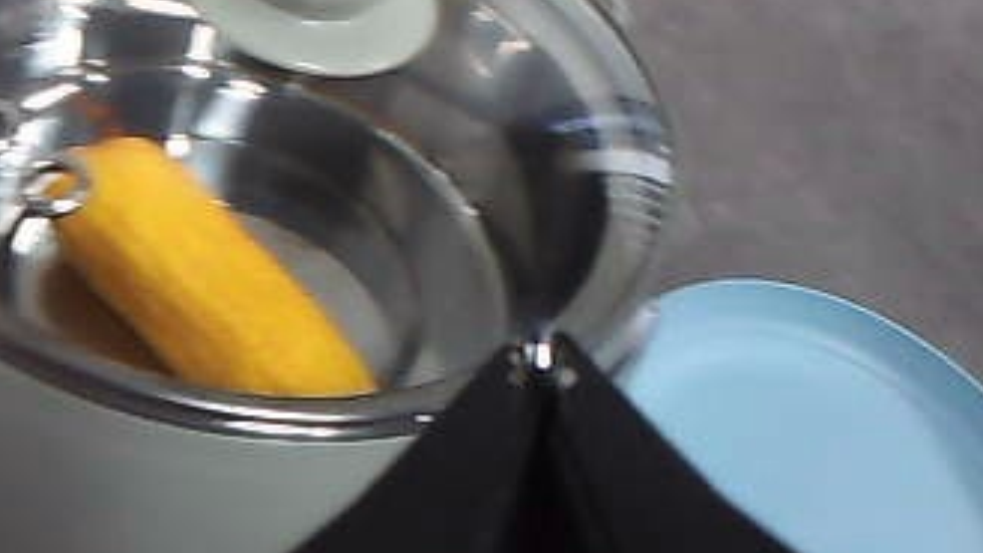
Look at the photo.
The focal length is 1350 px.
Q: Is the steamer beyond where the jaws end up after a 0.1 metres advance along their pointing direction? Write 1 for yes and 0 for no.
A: 1
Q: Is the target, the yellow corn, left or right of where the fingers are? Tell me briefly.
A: Left.
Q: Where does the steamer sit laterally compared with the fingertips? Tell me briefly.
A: Approximately 0.089 metres left.
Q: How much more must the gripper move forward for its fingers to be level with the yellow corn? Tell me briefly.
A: Approx. 0.220 metres.
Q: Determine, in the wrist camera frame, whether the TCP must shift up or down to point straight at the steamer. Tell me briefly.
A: Shift down, then it points at the steamer.
